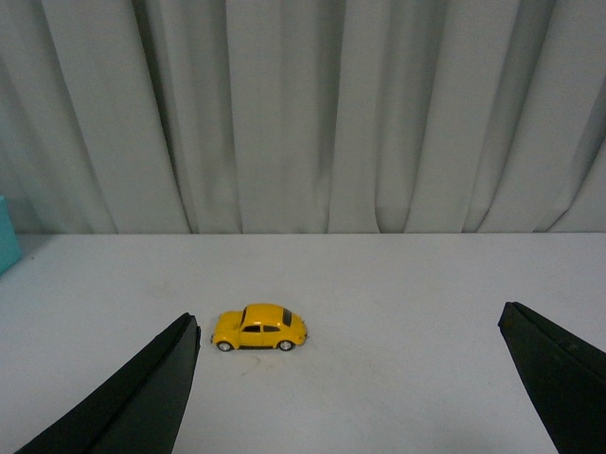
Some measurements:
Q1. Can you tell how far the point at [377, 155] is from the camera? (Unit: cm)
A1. Close to 51.7 cm.

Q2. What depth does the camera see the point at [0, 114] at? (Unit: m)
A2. Roughly 0.488 m.

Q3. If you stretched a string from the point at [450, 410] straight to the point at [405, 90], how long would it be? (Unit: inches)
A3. I'd say 14.5 in.

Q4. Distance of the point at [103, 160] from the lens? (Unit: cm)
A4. Approximately 51.3 cm.

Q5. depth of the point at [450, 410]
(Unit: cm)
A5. Somewhere near 36.4 cm.

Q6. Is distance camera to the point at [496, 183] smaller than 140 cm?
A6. yes

